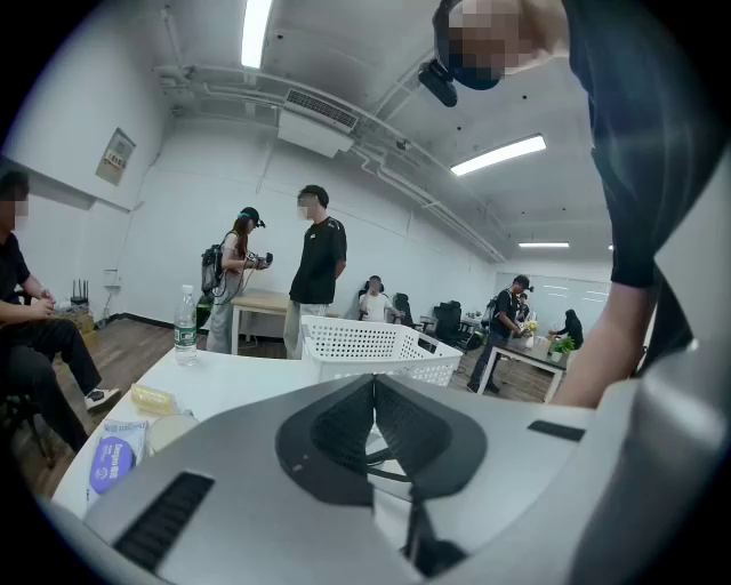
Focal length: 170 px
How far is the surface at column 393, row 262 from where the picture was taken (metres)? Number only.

3.155

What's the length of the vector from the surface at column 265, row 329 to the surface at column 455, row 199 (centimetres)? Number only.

457.7

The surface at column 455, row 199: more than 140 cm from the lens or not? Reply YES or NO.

YES

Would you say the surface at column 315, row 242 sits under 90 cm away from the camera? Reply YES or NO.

NO

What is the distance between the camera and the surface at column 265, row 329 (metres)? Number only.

2.202

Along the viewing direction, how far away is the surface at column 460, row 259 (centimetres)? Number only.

422.2

